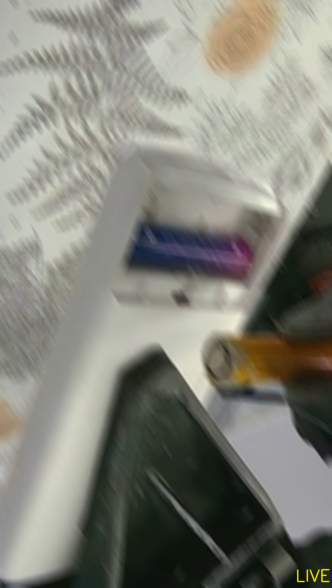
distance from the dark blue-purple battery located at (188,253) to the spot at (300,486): 72.3 centimeters.
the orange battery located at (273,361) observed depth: 12.7 centimeters.
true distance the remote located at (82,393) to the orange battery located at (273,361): 5.2 centimeters.
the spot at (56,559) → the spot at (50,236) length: 21.1 centimeters.
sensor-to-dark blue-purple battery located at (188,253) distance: 15.3 centimeters.
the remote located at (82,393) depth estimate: 15.3 centimeters.
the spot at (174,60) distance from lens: 30.1 centimeters.
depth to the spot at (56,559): 18.1 centimeters.
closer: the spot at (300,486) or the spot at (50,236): The spot at (50,236).
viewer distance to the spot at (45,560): 17.8 centimeters.
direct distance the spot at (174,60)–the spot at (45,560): 22.9 centimeters.
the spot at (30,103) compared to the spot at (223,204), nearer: The spot at (223,204).
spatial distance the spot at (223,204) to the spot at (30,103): 16.3 centimeters.
